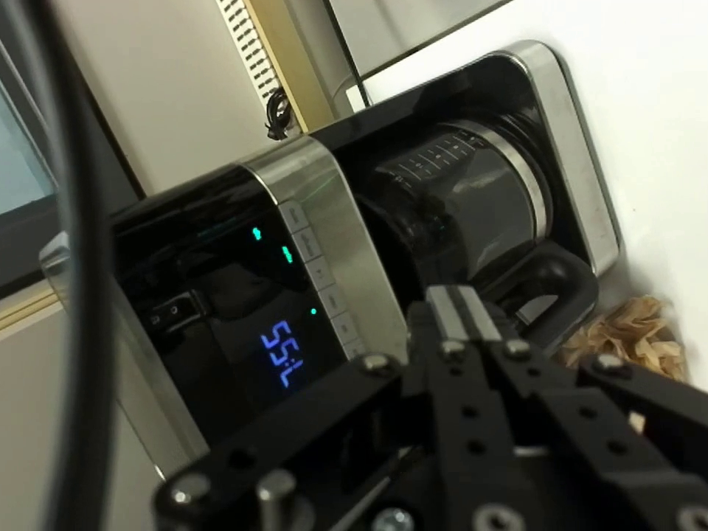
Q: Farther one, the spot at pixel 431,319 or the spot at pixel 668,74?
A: the spot at pixel 668,74
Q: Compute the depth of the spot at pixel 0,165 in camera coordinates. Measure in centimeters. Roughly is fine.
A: ~60 cm
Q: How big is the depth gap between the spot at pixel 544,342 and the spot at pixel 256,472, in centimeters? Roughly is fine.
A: ~26 cm
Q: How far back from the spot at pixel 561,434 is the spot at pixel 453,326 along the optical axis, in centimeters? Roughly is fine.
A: ~5 cm
